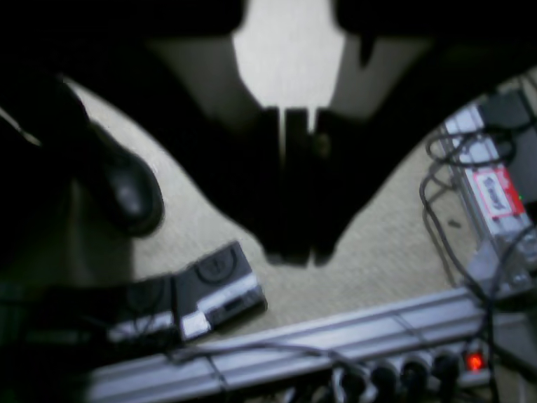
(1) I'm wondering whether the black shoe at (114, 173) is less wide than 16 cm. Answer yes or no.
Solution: Yes
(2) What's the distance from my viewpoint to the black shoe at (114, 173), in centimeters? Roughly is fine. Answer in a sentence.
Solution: The black shoe at (114, 173) appears at a camera distance of 66 cm.
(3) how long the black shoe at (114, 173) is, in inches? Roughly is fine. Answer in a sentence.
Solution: Along its longest axis, the black shoe at (114, 173) measures 8 in.
